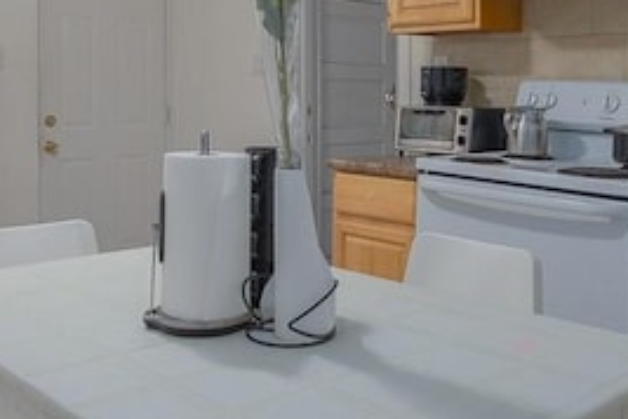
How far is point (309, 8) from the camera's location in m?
3.80

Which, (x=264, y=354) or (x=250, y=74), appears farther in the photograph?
(x=250, y=74)

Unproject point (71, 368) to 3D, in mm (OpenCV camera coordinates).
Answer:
(-325, 207, 1073)

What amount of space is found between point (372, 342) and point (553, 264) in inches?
49.4

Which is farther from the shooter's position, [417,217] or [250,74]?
[250,74]

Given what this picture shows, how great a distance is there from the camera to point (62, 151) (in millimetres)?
4299

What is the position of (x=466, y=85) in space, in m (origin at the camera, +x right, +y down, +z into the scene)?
(0.65, -0.53, 3.22)

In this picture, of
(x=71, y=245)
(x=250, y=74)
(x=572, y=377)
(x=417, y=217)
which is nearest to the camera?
(x=572, y=377)

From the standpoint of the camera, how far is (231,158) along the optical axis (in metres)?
1.15

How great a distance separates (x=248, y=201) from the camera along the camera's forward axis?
3.86 feet

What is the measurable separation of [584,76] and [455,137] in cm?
53

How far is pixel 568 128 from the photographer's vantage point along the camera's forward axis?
2820 mm

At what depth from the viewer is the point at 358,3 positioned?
418 centimetres

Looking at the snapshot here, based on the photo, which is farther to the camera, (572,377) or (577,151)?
(577,151)

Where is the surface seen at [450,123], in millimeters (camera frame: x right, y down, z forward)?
(538, -345, 3010)

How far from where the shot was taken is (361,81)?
4.29m

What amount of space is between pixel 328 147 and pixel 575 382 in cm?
314

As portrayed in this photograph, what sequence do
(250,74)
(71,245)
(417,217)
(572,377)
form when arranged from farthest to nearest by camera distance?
1. (250,74)
2. (417,217)
3. (71,245)
4. (572,377)

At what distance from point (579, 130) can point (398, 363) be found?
6.42 feet

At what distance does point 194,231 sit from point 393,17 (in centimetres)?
213

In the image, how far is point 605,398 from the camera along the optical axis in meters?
0.98

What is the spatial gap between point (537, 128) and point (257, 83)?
187cm

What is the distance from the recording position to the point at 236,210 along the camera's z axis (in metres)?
1.17
